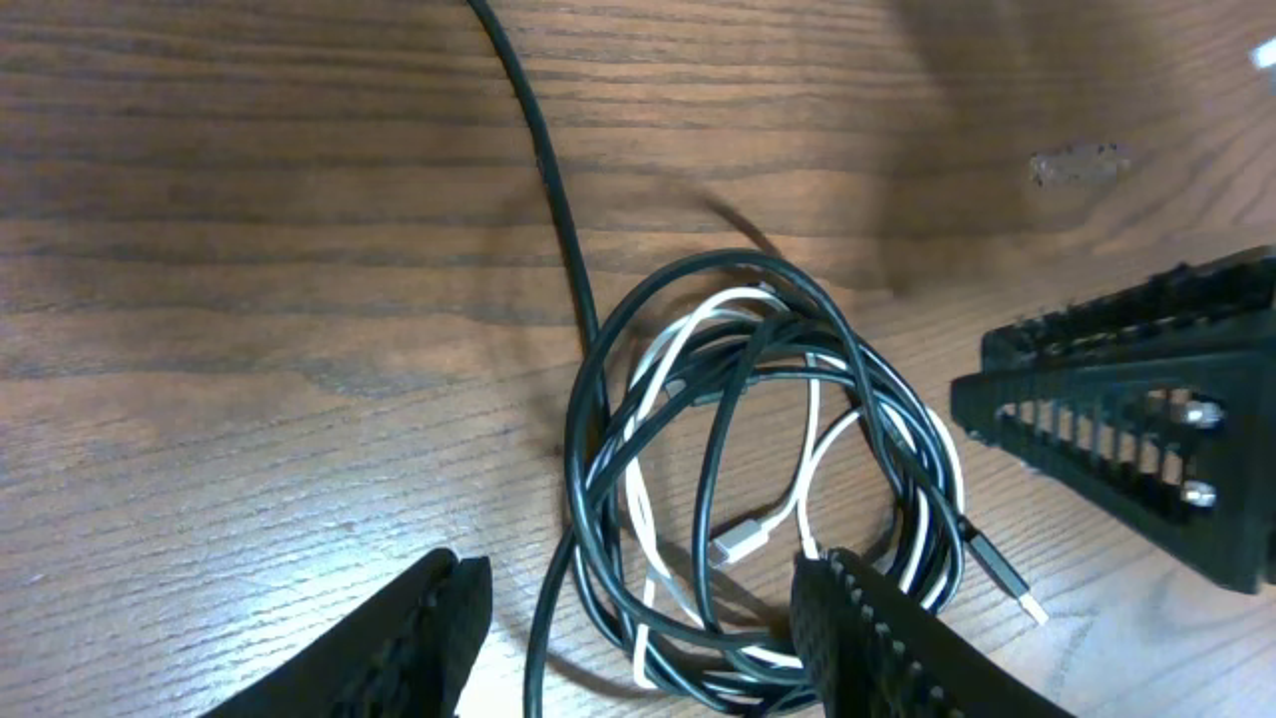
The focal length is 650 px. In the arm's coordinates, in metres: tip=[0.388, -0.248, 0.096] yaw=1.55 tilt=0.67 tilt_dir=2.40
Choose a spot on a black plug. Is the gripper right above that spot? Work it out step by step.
Black plug: pixel (997, 579)
Spot straight below the gripper: (472, 485)
Offset right in the picture ≈ 0.235 m
Offset up in the picture ≈ -0.058 m
Picture right, in the arm's axes = (cos(yaw), sin(yaw)) = (cos(1.55), sin(1.55)) = (0.021, 1.000)
Picture up, in the arm's axes = (-sin(yaw), cos(yaw)) = (-1.000, 0.021)
Move = offset right × picture right + offset up × picture up = 0.235 × (0.021, 1.000) + (-0.058) × (-1.000, 0.021) = (0.063, 0.234) m
Target = tip + move = (0.388, -0.248) + (0.063, 0.234) = (0.451, -0.014) m
Length of the move = √(0.063² + 0.234²) = 0.242 m
Lined up (within 0.02 m)? 0.242 ≥ 0.02, so no
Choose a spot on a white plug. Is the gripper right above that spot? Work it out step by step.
White plug: pixel (748, 537)
Spot straight below the gripper: (472, 485)
Offset right in the picture ≈ 0.095 m
Offset up in the picture ≈ -0.024 m
Picture right, in the arm's axes = (cos(yaw), sin(yaw)) = (cos(1.55), sin(1.55)) = (0.021, 1.000)
Picture up, in the arm's axes = (-sin(yaw), cos(yaw)) = (-1.000, 0.021)
Move = offset right × picture right + offset up × picture up = 0.095 × (0.021, 1.000) + (-0.024) × (-1.000, 0.021) = (0.026, 0.094) m
Target = tip + move = (0.388, -0.248) + (0.026, 0.094) = (0.414, -0.154) m
Length of the move = √(0.026² + 0.094²) = 0.098 m
Lined up (within 0.02 m)? 0.098 ≥ 0.02, so no
